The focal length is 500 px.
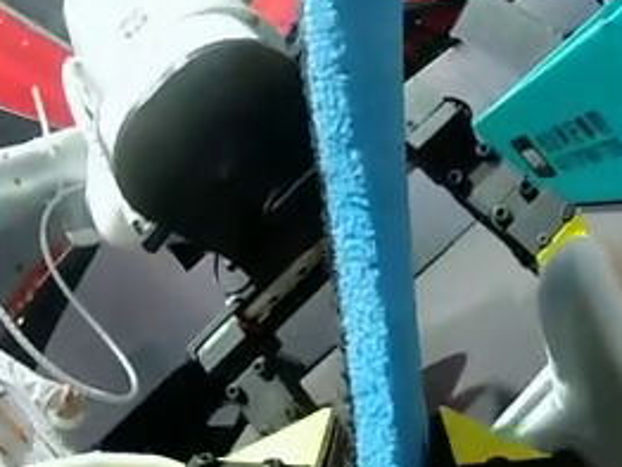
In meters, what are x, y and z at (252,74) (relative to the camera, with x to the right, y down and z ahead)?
(-0.018, -0.047, 0.144)

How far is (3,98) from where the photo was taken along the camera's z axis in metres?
5.29

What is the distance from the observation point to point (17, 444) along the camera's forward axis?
111.3cm

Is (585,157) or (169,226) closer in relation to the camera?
(169,226)

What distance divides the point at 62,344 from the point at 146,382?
589 mm

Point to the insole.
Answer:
(364, 41)

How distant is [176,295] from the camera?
2678 mm

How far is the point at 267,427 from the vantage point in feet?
0.55

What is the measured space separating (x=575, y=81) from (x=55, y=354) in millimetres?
3081

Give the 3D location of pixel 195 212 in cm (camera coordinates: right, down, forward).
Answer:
(-3.8, -0.7, 16.3)

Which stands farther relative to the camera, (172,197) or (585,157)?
(585,157)

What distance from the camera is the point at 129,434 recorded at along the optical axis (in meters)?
2.59

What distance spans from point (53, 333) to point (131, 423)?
2.696 ft

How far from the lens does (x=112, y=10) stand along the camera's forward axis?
0.23 m

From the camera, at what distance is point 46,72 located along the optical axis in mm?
5450

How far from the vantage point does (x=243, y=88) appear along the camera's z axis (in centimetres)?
14.5

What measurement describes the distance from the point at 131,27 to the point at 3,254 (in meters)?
6.12
